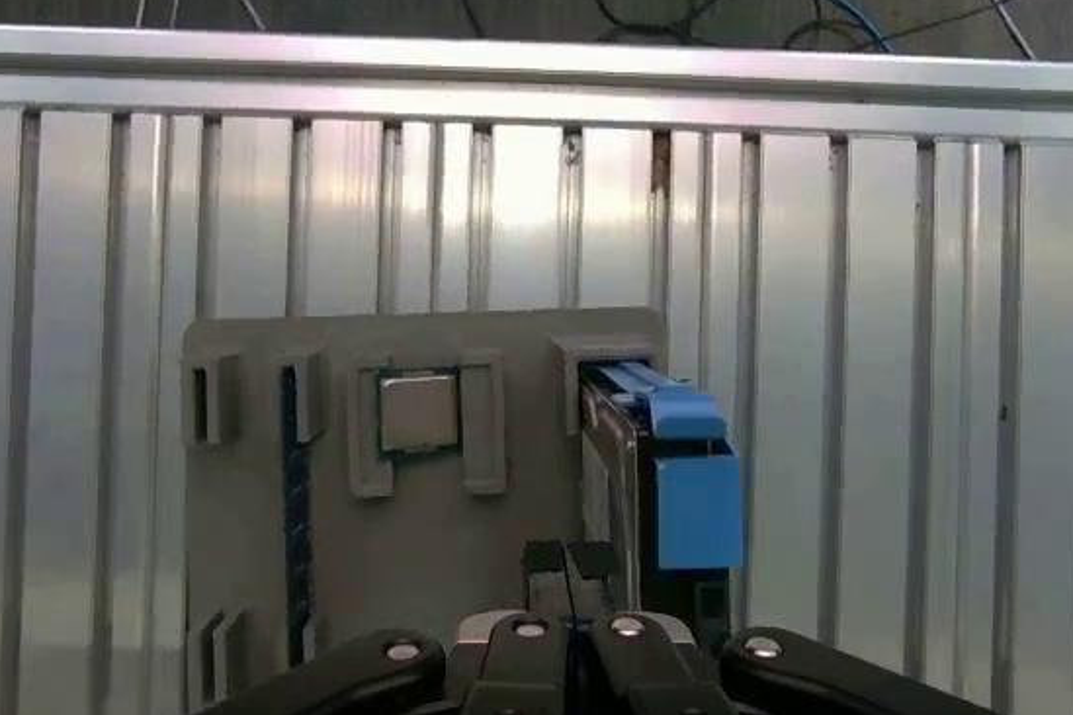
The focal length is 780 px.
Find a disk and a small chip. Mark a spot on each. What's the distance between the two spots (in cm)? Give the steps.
Disk: at (614, 463), depth ~ 21.6 cm
Small chip: at (417, 409), depth ~ 32.2 cm
Gap in the image plane ~ 6.8 cm
Depth gap = 32.2 - 21.6 = 10.6 cm
Total distance = sqrt(gap in the image plane**2 + depth gap**2) = sqrt(6.8**2 + 10.6**2) = 12.6 cm
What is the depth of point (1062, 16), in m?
1.218
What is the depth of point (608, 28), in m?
1.193
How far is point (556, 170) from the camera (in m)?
0.345
